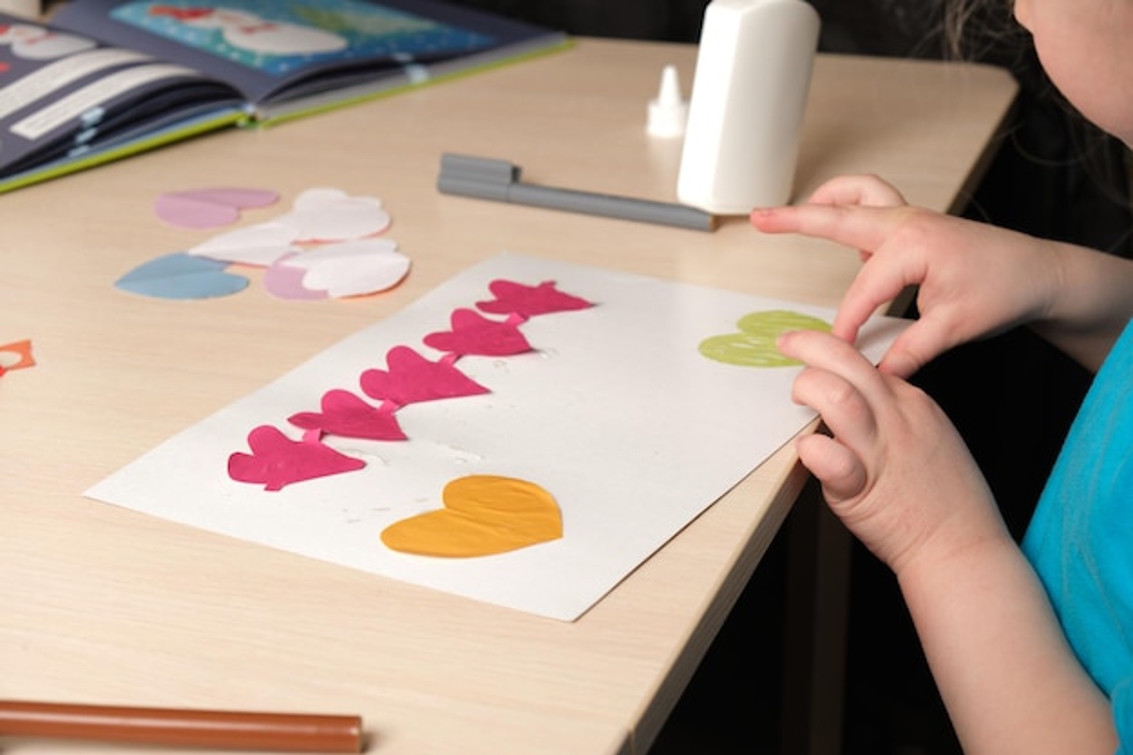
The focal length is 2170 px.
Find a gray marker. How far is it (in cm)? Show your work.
Pixel: (556, 200)
Edges: (440, 171), (715, 225)
Apparent size = sqrt((715 - 440)^2 + (225 - 171)^2) = 280 px
True size: about 15.2 cm
Distance = focal length * true size / apparent size = 2170 * 15.2 / 280 = 117.8 cm
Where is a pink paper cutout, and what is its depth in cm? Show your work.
Pixel: (286, 460)
Edges: (228, 458), (364, 462)
Apparent size = sqrt((364 - 228)^2 + (462 - 458)^2) = 136 px
True size: about 5.5 cm
Distance = focal length * true size / apparent size = 2170 * 5.5 / 136 = 87.8 cm
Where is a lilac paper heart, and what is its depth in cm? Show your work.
Pixel: (209, 205)
Edges: (154, 210), (277, 198)
Apparent size = sqrt((277 - 154)^2 + (210 - 198)^2) = 124 px
True size: about 6.7 cm
Distance = focal length * true size / apparent size = 2170 * 6.7 / 124 = 117.2 cm
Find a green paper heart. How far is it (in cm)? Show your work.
Pixel: (759, 339)
Edges: (701, 353), (828, 323)
Apparent size = sqrt((828 - 701)^2 + (353 - 323)^2) = 130 px
True size: about 6.0 cm
Distance = focal length * true size / apparent size = 2170 * 6.0 / 130 = 100.2 cm
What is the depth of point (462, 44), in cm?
148.0
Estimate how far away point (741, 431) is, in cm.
91.2
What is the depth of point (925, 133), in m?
1.299
